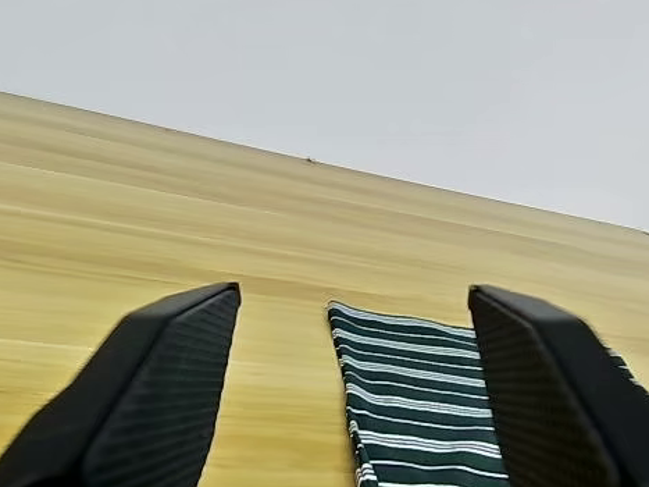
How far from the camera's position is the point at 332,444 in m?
0.248

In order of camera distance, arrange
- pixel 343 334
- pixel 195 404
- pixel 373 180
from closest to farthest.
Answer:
pixel 195 404 < pixel 343 334 < pixel 373 180

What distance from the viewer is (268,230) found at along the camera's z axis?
500 mm

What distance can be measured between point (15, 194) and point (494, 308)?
482 mm

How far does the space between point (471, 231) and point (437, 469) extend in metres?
0.508

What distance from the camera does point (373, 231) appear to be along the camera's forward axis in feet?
1.931

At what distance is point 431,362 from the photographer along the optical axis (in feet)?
1.117

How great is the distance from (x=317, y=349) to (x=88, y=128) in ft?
1.792

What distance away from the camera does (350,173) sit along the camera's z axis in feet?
2.691

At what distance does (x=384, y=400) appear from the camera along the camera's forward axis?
0.285 m

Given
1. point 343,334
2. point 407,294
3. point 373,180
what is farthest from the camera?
point 373,180

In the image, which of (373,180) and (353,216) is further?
(373,180)

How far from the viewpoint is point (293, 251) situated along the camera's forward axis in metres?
0.470

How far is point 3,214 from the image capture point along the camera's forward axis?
1.259 ft

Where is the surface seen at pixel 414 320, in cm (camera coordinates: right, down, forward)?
(8.6, 7.4, 39.5)

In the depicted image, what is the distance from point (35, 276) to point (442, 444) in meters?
0.312

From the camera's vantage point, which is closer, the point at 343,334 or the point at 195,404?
the point at 195,404

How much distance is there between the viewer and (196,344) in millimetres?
78

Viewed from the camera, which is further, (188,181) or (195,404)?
(188,181)

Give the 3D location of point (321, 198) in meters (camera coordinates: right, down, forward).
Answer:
(-0.004, -0.069, 0.649)

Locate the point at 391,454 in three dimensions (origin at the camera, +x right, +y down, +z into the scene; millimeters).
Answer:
(39, 124, 244)

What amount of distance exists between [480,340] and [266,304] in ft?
0.942
